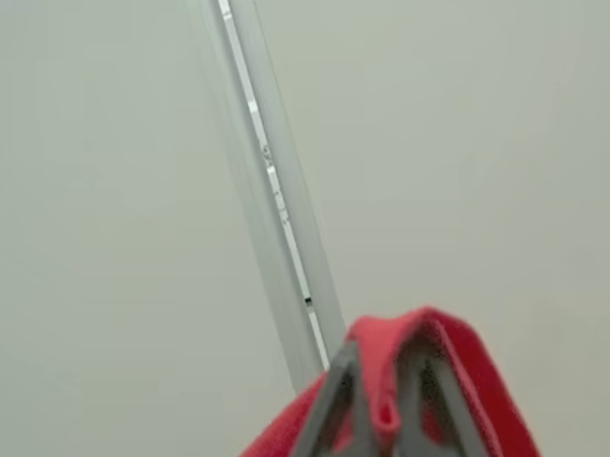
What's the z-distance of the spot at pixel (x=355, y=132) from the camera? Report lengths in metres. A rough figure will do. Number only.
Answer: 0.80
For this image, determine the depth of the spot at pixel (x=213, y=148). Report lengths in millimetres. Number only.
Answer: 854
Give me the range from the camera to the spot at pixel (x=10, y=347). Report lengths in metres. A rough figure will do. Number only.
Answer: 0.94
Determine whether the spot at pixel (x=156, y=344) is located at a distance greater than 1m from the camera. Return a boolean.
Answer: false
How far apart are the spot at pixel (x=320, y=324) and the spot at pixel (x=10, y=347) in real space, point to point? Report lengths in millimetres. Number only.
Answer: 419
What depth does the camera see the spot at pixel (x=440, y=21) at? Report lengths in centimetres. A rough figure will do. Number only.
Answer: 77
